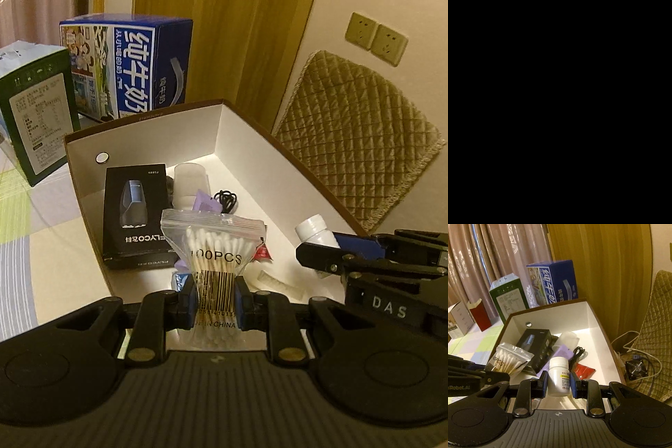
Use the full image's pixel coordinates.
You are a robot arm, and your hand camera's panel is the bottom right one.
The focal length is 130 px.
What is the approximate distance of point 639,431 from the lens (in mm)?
36

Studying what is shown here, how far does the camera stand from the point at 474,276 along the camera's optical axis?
1203 millimetres

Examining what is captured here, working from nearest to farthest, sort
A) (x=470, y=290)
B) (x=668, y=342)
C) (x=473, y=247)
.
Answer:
(x=668, y=342) < (x=473, y=247) < (x=470, y=290)

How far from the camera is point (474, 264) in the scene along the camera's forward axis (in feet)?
3.607

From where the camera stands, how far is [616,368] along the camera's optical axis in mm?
184

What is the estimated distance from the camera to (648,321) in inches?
21.38

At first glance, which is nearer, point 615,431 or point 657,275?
point 615,431

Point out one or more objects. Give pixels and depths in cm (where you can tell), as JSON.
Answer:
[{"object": "quilted cushion", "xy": [669, 330], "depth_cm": 39.8}, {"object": "purple packet", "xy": [559, 355]}, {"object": "black cable", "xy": [579, 352]}, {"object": "white pill bottle", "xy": [559, 375], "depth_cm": 12.9}, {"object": "red sachet", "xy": [584, 370], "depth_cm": 29.4}, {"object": "swab bag", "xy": [508, 358], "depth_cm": 18.0}]

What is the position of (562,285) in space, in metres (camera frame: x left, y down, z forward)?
(-0.009, -0.172, 0.413)

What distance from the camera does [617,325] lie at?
28.42 inches

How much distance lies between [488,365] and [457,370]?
0.074 metres

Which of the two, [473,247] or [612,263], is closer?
[612,263]

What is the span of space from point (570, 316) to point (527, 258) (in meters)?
1.135

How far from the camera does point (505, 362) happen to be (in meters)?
0.176

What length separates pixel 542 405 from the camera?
0.817 ft

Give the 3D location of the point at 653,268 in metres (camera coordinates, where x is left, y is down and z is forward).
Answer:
(-0.493, -0.367, 0.478)

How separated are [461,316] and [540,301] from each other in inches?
19.28

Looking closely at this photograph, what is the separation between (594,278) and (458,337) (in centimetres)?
83.8
